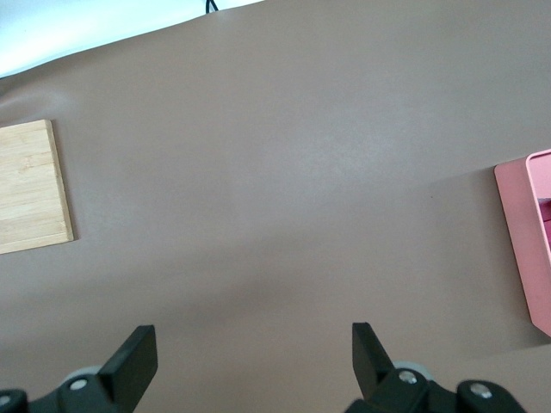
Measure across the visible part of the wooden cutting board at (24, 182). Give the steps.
Actual size ~ 23.7 cm
Edge pixels: (14, 126), (37, 246)
Apparent size = sqrt((37 - 14)**2 + (246 - 126)**2) = 122 px
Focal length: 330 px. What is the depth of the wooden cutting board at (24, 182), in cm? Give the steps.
Distance = focal length * actual size / apparent size = 330 * 23.7 / 122 = 64.1 cm
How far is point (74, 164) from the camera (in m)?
0.651
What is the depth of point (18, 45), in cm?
65.1
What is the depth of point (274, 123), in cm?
62.1
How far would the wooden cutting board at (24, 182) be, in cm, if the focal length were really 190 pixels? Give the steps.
Distance = focal length * actual size / apparent size = 190 * 23.7 / 122 = 36.9 cm
